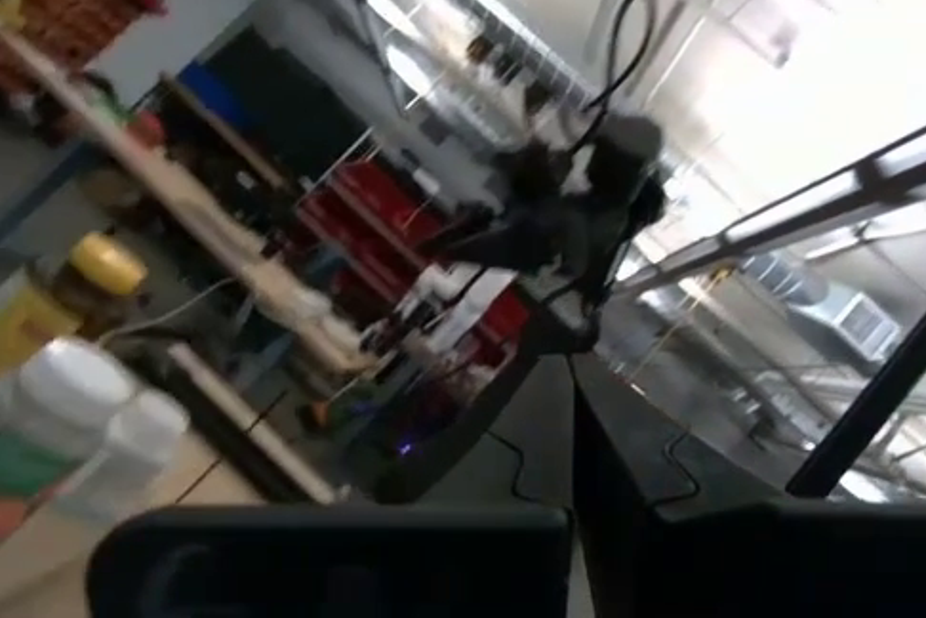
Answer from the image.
Would the robot find the white cap located at x=77, y=380 narrow enough for its fingers, which open to 90 mm?
(A) No (B) Yes

(B)

Please say which way the white bottle located at x=105, y=491 must be moved horizontally for it to be centred in this photo.
(A) left (B) right

(B)

On screen, relative to the white bottle located at x=105, y=491, is the white cap located at x=77, y=380 up or down?
(A) down (B) up

(B)

